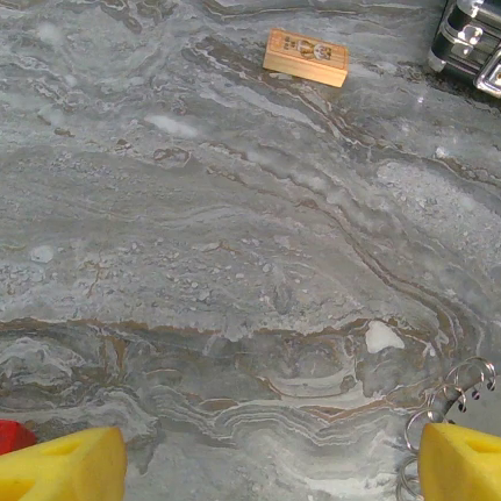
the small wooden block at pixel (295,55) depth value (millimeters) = 320
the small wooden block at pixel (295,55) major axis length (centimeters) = 5.9
